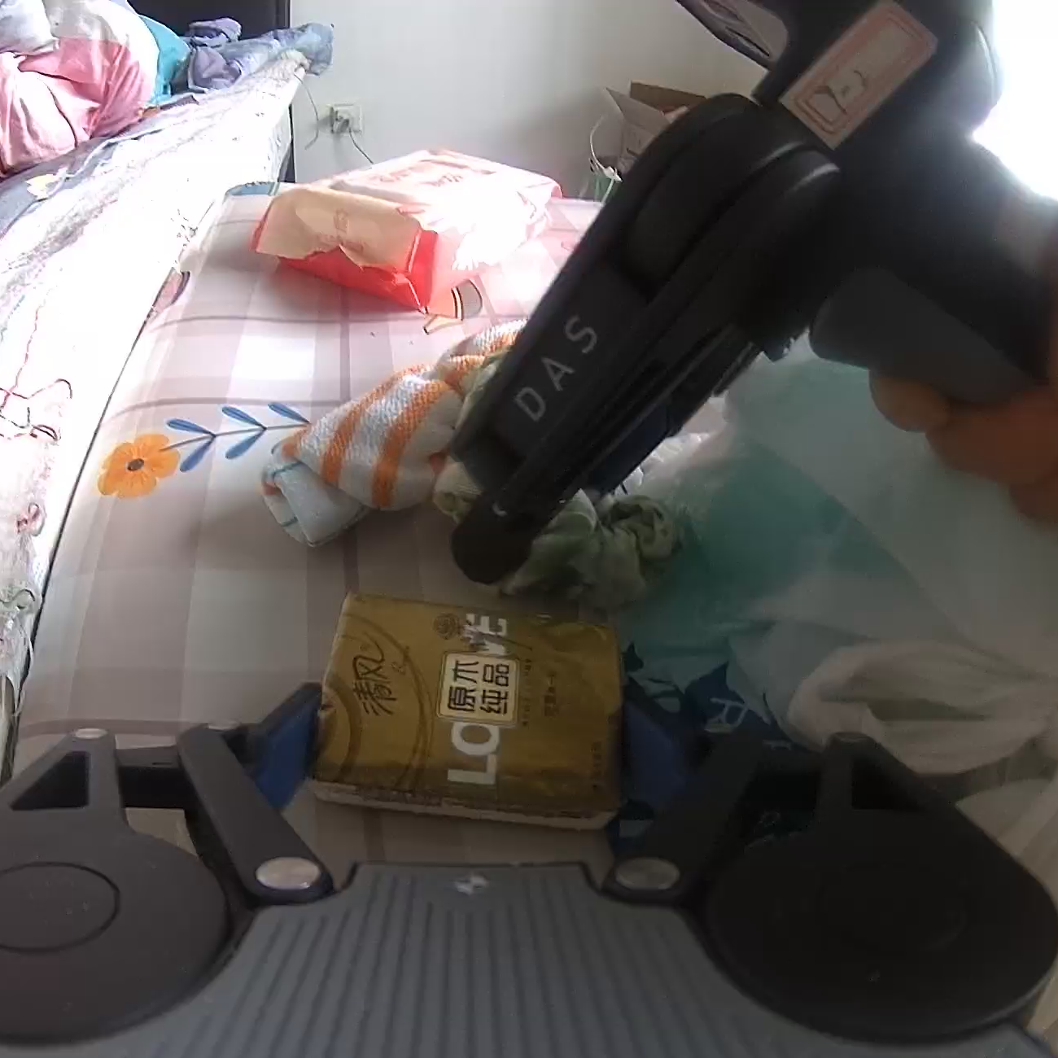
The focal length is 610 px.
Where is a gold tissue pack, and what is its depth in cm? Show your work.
Pixel: (472, 709)
Edge pixels: (462, 815), (485, 610)
Apparent span = √((485 - 462)² + (815 - 610)²) = 206 px
True span ≈ 5.1 cm
Distance from the camera = focal length × true span / apparent span = 610 × 5.1 / 206 = 15.1 cm
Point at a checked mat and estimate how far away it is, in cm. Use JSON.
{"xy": [317, 359], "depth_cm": 27.4}
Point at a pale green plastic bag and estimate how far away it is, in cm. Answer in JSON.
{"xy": [871, 570], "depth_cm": 12.0}
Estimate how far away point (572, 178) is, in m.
1.637
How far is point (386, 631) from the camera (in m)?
0.149
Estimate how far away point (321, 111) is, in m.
1.354
